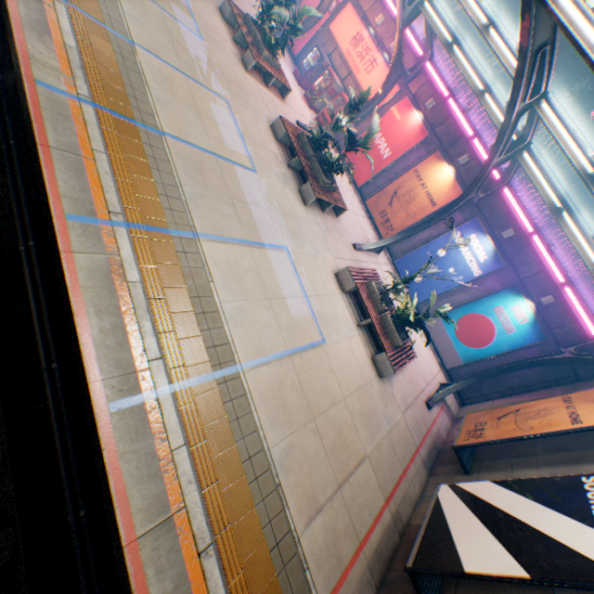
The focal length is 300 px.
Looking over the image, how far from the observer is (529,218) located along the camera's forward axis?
477 inches

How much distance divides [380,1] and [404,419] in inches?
842

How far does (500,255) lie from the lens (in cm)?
1362

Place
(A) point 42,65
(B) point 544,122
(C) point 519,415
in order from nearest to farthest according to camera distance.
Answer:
(A) point 42,65, (B) point 544,122, (C) point 519,415

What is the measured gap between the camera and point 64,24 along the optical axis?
6355 mm

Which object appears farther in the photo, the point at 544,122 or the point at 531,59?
the point at 544,122

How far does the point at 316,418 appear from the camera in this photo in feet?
22.5

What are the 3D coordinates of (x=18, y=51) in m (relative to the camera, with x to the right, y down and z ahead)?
(-4.96, -4.37, 5.29)

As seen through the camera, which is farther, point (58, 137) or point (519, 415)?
point (519, 415)

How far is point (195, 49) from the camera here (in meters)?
10.3

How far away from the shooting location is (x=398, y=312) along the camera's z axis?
10.6m

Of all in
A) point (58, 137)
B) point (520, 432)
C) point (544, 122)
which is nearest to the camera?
point (58, 137)

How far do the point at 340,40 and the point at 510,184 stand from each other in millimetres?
13029

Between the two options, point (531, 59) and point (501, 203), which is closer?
point (531, 59)

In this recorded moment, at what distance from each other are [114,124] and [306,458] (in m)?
7.96

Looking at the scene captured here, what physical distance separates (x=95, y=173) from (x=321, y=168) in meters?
8.82

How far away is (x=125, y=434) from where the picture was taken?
158 inches

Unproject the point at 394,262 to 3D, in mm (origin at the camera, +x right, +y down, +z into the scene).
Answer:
(5383, -1913, 16328)

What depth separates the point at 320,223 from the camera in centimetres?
1188

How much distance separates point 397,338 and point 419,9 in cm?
1278

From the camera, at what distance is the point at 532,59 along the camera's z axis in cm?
607

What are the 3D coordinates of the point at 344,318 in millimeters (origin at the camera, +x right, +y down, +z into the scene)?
(1597, 729, 9922)

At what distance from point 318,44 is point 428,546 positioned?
24480mm
